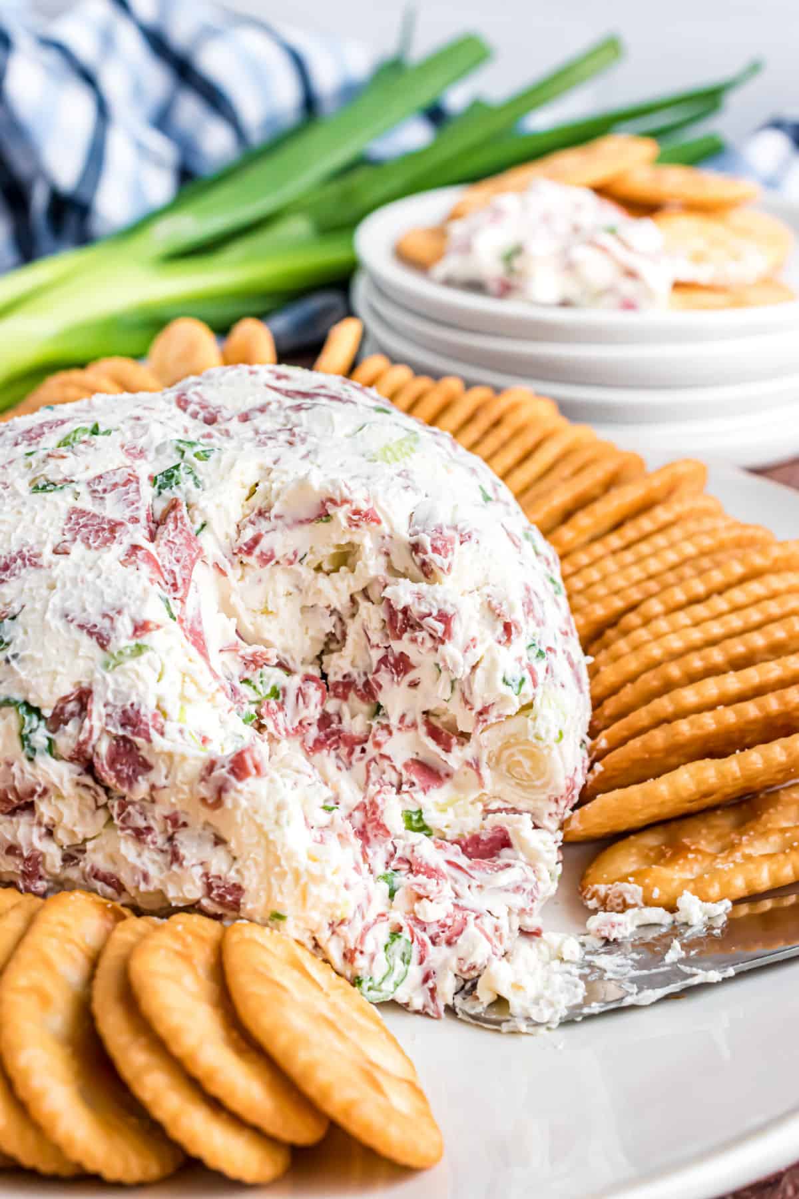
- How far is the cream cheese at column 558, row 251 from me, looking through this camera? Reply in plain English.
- 22.4 inches.
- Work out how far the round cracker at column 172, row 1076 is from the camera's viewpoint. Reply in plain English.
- About 12.0 inches from the camera.
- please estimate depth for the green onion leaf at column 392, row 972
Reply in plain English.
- It's roughly 14.2 inches from the lens.
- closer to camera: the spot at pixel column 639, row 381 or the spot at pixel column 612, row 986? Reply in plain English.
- That would be the spot at pixel column 612, row 986.
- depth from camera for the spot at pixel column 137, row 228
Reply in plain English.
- I'd say 27.4 inches.
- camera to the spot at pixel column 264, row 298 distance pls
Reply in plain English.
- Maybe 27.3 inches.
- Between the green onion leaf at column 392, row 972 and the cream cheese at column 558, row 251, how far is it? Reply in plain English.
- That's roughly 10.9 inches.
